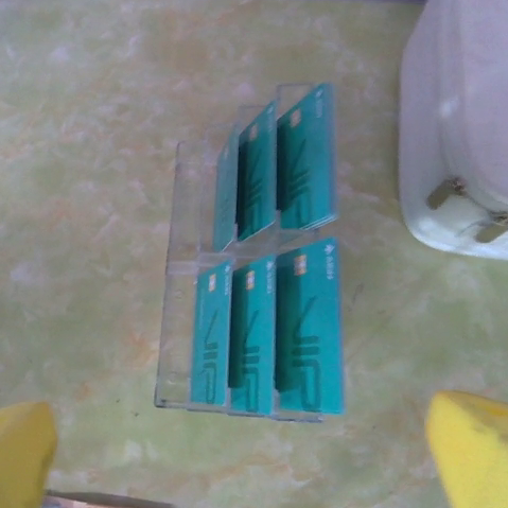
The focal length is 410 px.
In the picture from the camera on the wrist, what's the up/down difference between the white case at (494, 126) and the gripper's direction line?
1.5in up
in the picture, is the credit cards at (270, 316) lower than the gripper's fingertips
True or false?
false
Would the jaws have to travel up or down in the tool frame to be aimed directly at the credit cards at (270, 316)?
down
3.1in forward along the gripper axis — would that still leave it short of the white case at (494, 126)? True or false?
true
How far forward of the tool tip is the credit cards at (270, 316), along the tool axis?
roughly 4.6in
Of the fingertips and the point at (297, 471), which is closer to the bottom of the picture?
the point at (297, 471)
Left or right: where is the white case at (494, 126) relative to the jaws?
right
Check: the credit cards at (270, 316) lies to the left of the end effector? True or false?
false
